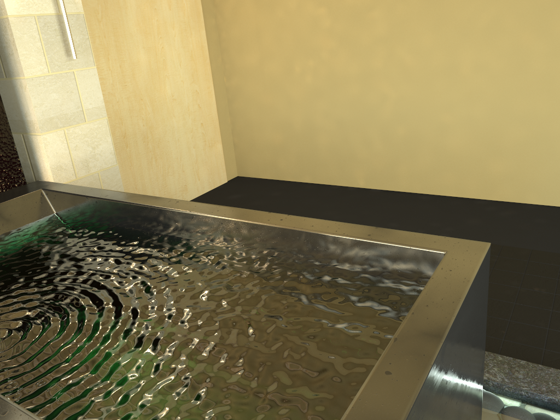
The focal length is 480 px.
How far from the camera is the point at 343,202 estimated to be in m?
3.82

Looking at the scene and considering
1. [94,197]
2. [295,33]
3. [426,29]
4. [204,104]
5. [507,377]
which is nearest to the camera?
[507,377]

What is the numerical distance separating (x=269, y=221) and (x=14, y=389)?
2.78 ft

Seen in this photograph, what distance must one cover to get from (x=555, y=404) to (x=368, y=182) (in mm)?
2516

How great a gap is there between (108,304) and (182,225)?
1.54 feet

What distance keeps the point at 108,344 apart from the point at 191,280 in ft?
1.14

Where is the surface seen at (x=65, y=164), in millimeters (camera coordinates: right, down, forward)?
(-1261, -222, 2849)

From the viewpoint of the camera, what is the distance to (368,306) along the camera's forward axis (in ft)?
4.21

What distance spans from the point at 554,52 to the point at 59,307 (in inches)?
123

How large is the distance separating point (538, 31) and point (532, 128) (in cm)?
61

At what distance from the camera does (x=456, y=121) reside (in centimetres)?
349

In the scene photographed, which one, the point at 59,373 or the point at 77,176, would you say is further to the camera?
the point at 77,176

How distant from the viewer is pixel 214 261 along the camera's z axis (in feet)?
5.39

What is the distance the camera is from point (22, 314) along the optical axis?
4.72 feet

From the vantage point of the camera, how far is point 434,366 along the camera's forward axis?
2.98ft

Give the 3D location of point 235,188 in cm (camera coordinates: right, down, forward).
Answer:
(-41, -12, 443)

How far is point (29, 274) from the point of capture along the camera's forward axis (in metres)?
1.70

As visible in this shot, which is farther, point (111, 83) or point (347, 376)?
point (111, 83)

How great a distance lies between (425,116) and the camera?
360 centimetres

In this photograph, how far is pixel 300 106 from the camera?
4146mm

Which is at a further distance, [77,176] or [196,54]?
[196,54]

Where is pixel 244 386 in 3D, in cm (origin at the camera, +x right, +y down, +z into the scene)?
(-8, 40, 105)

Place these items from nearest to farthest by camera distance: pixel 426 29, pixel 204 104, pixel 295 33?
pixel 426 29 → pixel 295 33 → pixel 204 104
